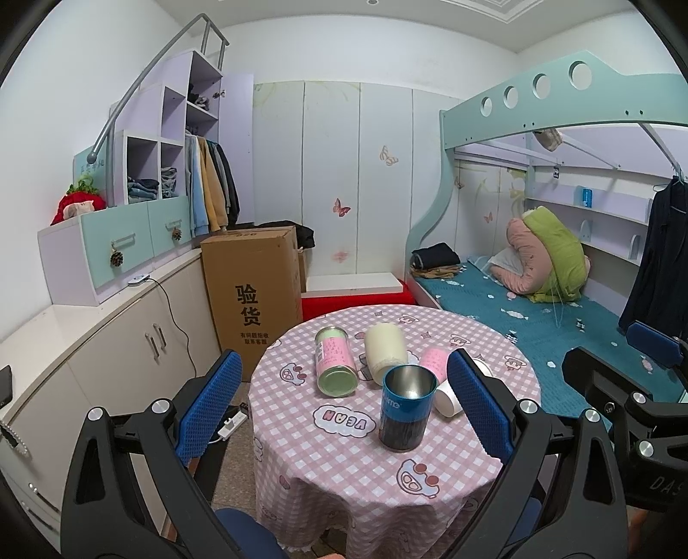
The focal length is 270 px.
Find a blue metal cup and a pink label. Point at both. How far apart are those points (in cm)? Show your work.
Blue metal cup: pixel (409, 387), depth ≈ 29.4 cm
Pink label: pixel (333, 352), depth ≈ 43.0 cm
Gap across the image ≈ 9.7 cm
Depth gap = 43.0 − 29.4 = 13.6 cm
Distance = √(gap across the image² + depth gap²) = √(9.7² + 13.6²) = 16.7 cm
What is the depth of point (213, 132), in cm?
148.5
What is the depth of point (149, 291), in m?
0.746
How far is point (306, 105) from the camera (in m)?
1.579
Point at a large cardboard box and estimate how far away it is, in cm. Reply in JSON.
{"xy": [249, 266], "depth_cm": 117.3}
